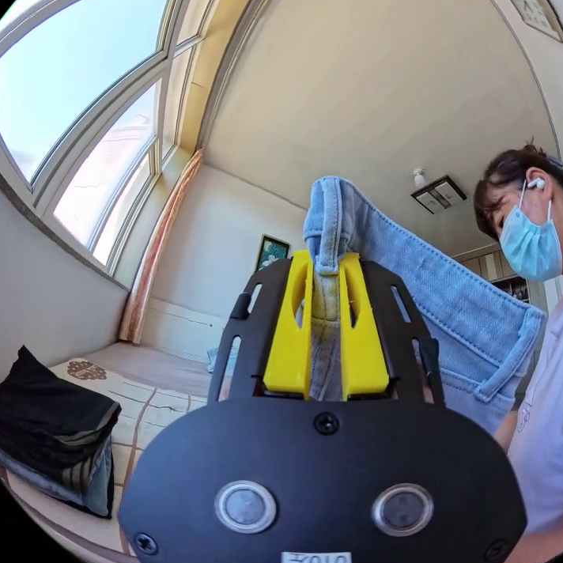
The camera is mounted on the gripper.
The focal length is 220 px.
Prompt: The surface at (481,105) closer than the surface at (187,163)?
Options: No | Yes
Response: Yes

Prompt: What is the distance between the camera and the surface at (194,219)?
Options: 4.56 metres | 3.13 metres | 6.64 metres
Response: 3.13 metres

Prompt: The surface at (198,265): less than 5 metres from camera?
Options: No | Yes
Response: Yes

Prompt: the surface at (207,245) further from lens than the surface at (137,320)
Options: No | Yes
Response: Yes

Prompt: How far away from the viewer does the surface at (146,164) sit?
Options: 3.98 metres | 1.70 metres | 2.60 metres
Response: 2.60 metres

